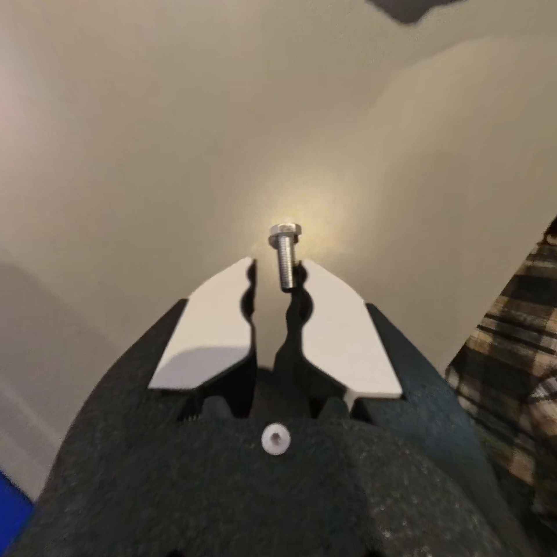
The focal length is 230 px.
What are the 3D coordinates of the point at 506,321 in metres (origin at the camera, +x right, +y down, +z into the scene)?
(0.190, 0.036, 0.195)

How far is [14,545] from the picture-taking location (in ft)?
0.129

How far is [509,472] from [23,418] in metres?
0.324

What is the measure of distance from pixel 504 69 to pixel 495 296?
0.523 feet

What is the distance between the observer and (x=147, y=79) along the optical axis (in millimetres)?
160

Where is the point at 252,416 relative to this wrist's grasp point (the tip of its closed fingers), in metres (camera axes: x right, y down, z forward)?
(-0.015, 0.090, -0.007)

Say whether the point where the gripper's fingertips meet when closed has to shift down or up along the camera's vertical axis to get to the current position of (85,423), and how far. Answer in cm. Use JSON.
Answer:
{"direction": "down", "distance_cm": 4.4}

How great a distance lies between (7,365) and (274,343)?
15.8cm

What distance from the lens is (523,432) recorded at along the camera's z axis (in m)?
0.173

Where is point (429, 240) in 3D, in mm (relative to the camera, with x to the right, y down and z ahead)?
(97, -24, 149)

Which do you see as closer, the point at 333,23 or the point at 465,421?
the point at 465,421

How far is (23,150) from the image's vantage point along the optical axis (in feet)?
0.503

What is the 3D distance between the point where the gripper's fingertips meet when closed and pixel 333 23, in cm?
17.7

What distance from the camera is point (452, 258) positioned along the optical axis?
0.148 meters

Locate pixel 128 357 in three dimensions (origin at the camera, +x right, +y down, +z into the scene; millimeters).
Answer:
(-45, 24, 70)

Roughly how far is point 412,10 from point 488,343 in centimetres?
26.3

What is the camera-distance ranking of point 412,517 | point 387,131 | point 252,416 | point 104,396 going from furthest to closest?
point 387,131 → point 252,416 → point 104,396 → point 412,517

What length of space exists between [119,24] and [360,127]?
18.4cm

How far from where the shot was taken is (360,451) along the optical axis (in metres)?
0.048

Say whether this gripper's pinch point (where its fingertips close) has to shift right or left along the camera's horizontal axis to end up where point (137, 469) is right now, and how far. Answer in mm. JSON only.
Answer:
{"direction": "left", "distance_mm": 26}

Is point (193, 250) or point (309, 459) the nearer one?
point (309, 459)

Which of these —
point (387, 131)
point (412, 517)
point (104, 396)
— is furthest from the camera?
point (387, 131)

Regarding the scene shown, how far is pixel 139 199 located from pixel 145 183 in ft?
0.037

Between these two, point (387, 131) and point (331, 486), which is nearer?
point (331, 486)

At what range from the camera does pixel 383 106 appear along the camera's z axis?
15.9cm

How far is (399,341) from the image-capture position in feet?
0.257

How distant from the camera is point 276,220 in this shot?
15.0cm
